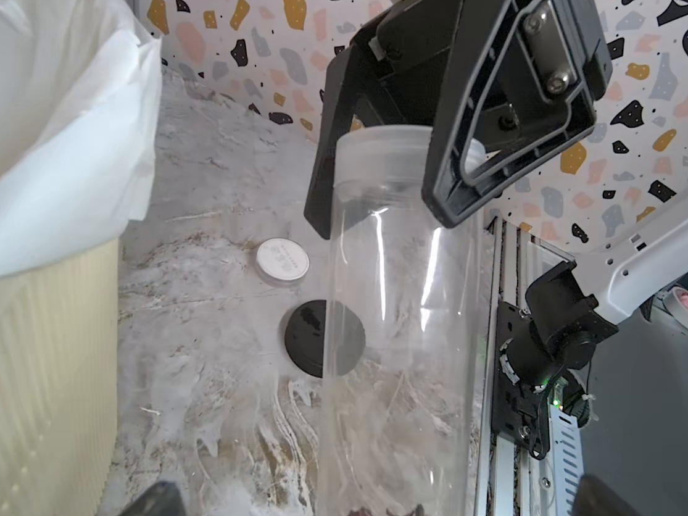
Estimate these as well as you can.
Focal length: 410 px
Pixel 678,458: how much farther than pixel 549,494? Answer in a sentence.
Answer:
It's 8.0 centimeters farther away.
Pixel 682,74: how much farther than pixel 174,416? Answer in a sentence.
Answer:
It's 16.3 centimeters farther away.
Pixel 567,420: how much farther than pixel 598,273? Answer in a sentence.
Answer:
It's 9.1 centimeters farther away.
